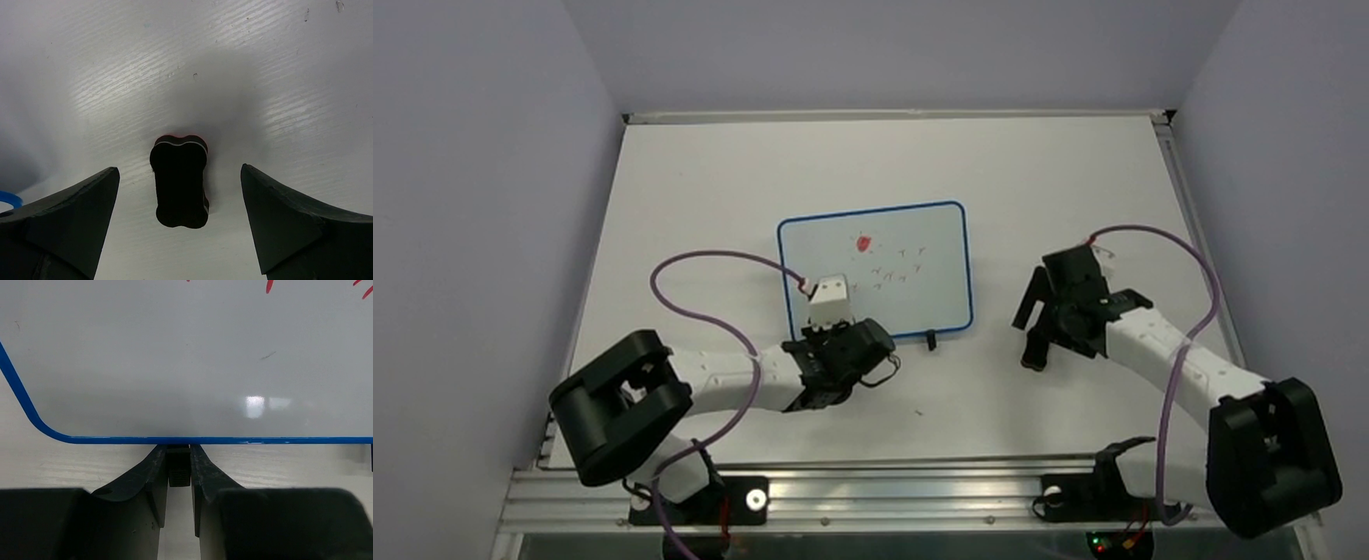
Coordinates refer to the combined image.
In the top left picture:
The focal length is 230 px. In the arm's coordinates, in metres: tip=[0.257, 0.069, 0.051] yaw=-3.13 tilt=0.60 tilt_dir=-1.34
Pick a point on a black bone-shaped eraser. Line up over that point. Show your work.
Black bone-shaped eraser: at (179, 182)
Where the gripper would land: (182, 164)
Gap right in the picture ≈ -0.003 m
Gap up in the picture ≈ -0.014 m
Picture right, in the arm's axes = (cos(yaw), sin(yaw)) = (cos(-3.13), sin(-3.13)) = (-1.000, -0.012)
Picture up, in the arm's axes = (-sin(yaw), cos(yaw)) = (0.012, -1.000)
Move = gap right × picture right + gap up × picture up = -0.003 × (-1.000, -0.012) + (-0.014) × (0.012, -1.000) = (0.003, 0.014) m
New position = tip + move = (0.257, 0.069) + (0.003, 0.014) = (0.260, 0.083) m
Length of the move = √(0.003² + 0.014²) = 0.014 m
Lined up before the move (within 0.02 m)? 0.014 < 0.02, so yes
